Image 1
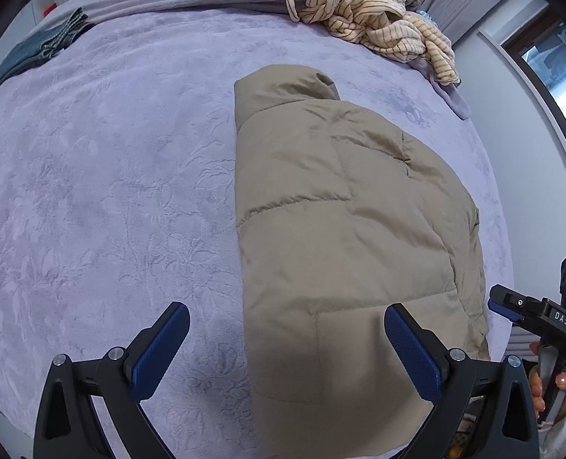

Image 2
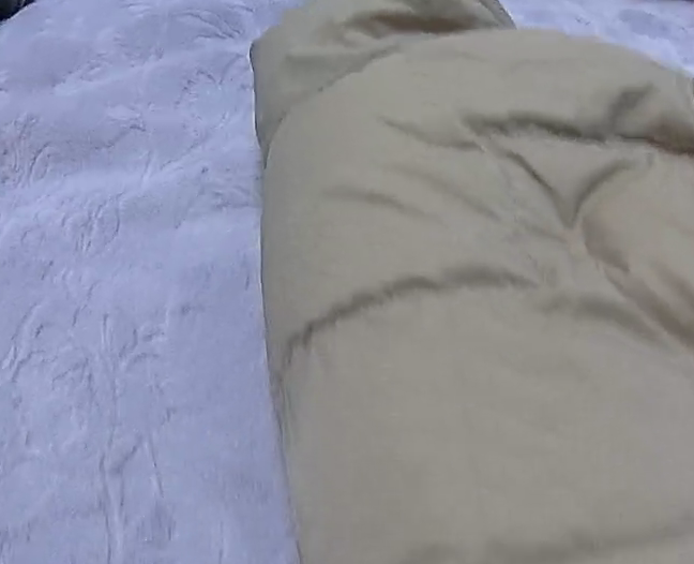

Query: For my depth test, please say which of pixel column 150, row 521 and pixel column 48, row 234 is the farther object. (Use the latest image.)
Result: The more distant is pixel column 48, row 234.
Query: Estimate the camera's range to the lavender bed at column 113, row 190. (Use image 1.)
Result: That's 22.1 centimeters.
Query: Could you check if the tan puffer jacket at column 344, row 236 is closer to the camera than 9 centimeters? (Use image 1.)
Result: No.
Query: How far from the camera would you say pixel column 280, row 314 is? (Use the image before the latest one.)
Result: Around 13.3 centimeters.
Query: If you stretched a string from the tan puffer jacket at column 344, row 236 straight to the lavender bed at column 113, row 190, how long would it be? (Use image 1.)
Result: The distance is about 25.5 centimeters.
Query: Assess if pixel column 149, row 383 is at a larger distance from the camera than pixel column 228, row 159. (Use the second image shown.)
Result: No.
